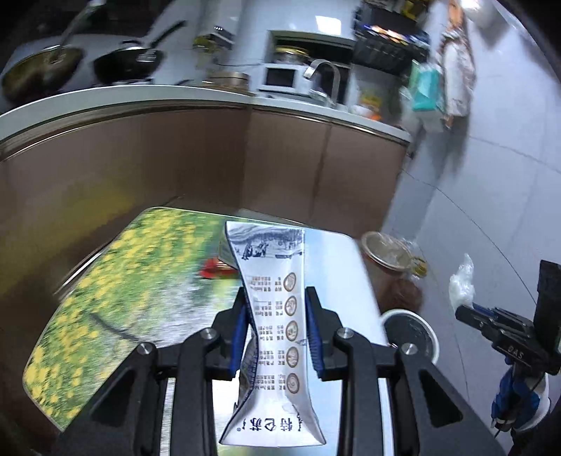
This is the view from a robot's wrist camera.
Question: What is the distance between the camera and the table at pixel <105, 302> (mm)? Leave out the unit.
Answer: 272

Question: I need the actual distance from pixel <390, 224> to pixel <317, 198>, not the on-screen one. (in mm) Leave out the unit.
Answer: 451

